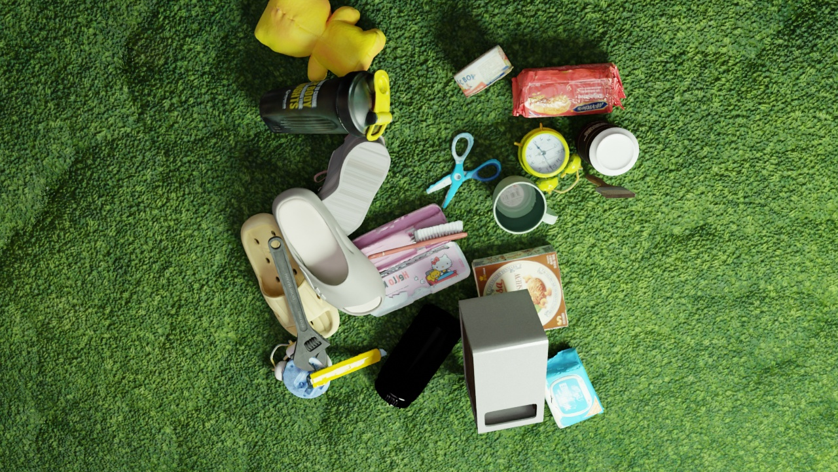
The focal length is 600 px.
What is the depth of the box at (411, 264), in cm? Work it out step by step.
Edge pixels: (368, 312), (469, 267)
Physical span across the view ≈ 19.5 cm
Span in pixels = √((469 − 368)² + (312 − 267)²) = 111 px
Distance = focal length × physical span / span in pixels = 600 × 19.5 / 111 = 105.4 cm
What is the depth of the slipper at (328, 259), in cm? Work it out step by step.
Edge pixels: (278, 195), (371, 311)
Physical span across the view ≈ 24.5 cm
Span in pixels = √((371 − 278)² + (311 − 195)²) = 149 px
Distance = focal length × physical span / span in pixels = 600 × 24.5 / 149 = 98.7 cm
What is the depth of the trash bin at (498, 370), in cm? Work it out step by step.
Edge pixels: (495, 294), (518, 426)
Physical span across the view ≈ 22.6 cm
Span in pixels = √((518 − 495)² + (426 − 294)²) = 134 px
Distance = focal length × physical span / span in pixels = 600 × 22.6 / 134 = 101.2 cm
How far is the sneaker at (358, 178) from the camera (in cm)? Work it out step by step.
Edge pixels: (382, 137), (337, 222)
Physical span across the view ≈ 16.2 cm
Span in pixels = √((382 − 337)² + (222 − 137)²) = 96 px
Distance = focal length × physical span / span in pixels = 600 × 16.2 / 96 = 101.2 cm
